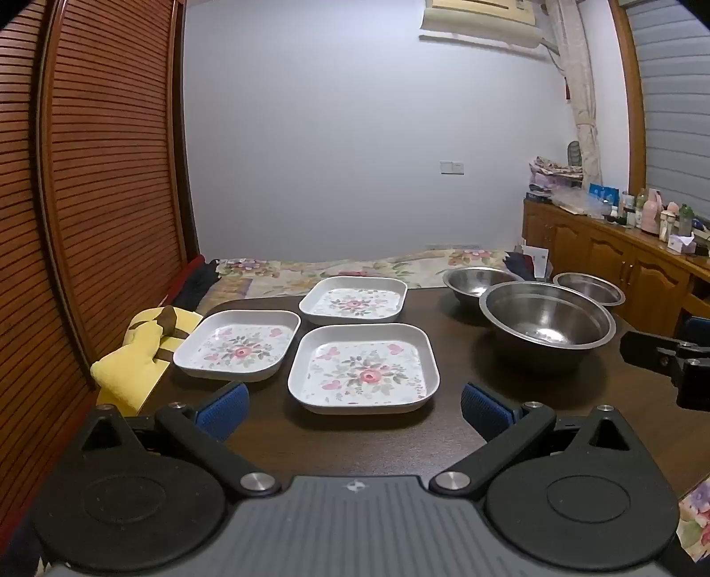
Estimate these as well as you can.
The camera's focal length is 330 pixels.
The z-distance from the camera to point (533, 223) is 2.14 m.
The z-distance from the camera to point (456, 453) is 0.25 m.
The z-distance from the camera to point (323, 175) is 2.15 m.
